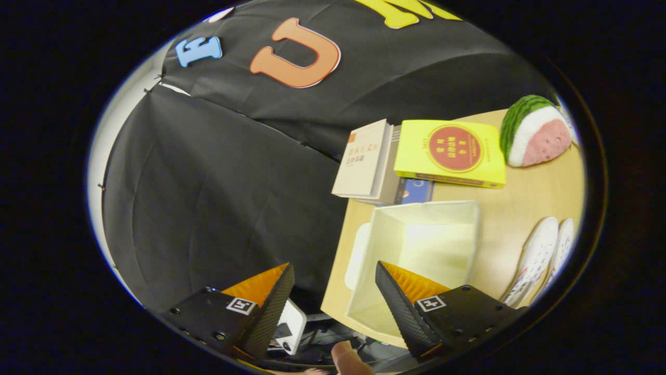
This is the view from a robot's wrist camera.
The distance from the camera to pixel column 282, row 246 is 31.5 in.
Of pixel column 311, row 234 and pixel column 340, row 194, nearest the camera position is pixel column 340, row 194.
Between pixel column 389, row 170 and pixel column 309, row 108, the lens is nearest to pixel column 389, row 170.
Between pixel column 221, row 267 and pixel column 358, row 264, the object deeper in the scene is pixel column 221, row 267.
